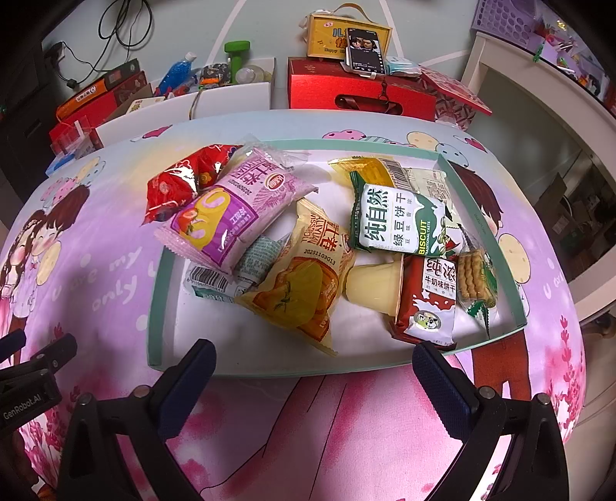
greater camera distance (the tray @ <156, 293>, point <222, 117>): Point <222, 117>
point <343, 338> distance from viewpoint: 6 in
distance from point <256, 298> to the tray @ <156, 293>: 3 in
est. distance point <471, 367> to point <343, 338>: 4 in
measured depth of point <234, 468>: 4 in
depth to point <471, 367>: 6 in
